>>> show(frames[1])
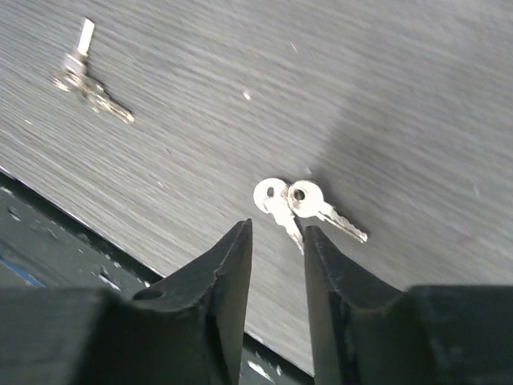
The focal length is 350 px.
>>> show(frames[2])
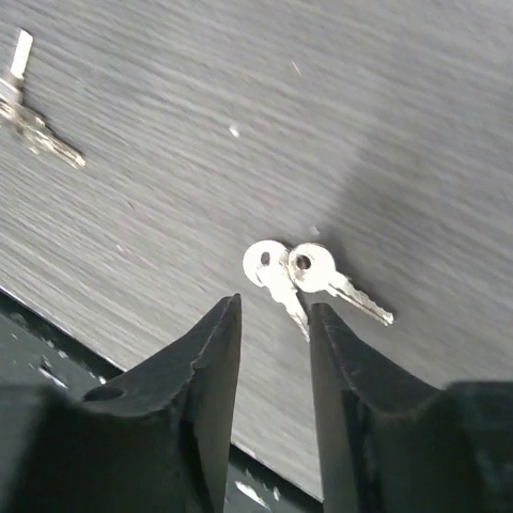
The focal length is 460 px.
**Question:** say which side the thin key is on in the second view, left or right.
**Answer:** left

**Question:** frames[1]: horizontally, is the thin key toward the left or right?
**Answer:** left

